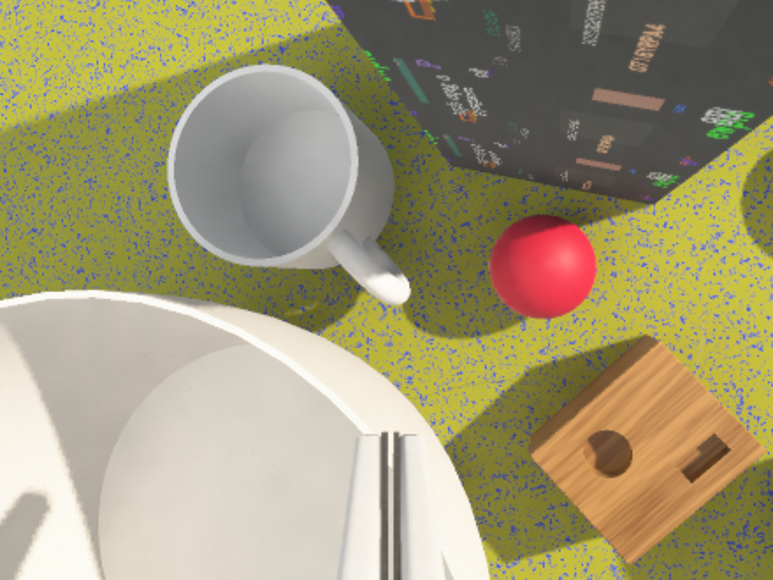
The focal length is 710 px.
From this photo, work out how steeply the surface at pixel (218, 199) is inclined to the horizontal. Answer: 89 deg
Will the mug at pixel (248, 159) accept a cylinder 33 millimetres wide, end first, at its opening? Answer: yes
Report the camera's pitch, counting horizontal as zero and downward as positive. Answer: 78 deg
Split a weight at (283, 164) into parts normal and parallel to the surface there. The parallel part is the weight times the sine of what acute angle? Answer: 0 deg
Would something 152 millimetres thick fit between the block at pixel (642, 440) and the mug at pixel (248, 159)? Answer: no
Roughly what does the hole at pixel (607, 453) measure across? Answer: 17 millimetres
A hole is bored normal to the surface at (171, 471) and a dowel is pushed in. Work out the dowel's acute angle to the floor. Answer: 90 deg
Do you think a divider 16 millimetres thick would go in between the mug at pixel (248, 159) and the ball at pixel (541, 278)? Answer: yes
